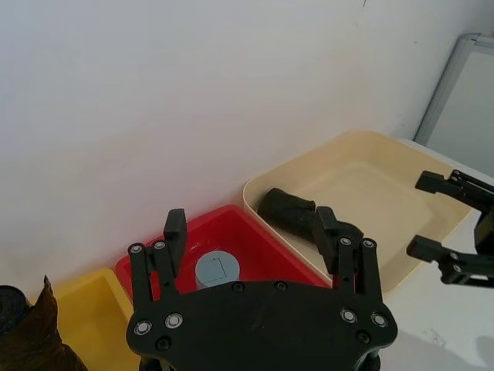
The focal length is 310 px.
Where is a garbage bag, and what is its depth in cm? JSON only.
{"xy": [297, 216], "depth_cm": 47.0}
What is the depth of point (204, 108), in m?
0.35
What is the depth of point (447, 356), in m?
0.36
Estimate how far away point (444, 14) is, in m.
0.62
